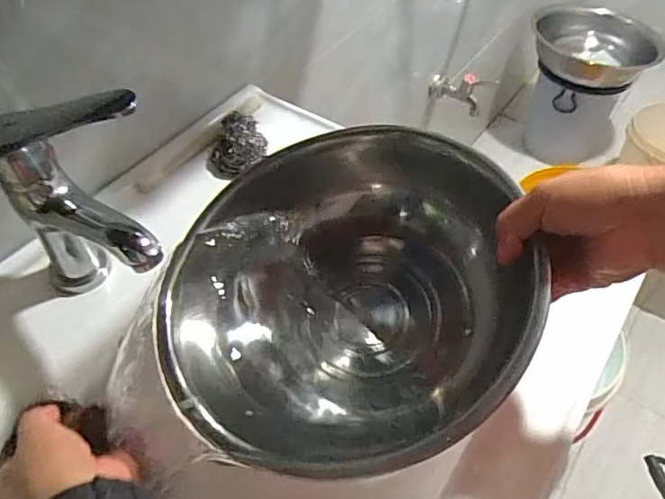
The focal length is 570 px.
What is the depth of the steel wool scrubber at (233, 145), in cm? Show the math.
Opposite edges: (207, 168), (260, 132)
Physical span ≈ 6.8 cm
Span in the image = √((260 - 207)² + (168 - 132)²) = 64 px
Depth = focal length × physical span / span in the image = 570 × 6.8 / 64 = 60.6 cm
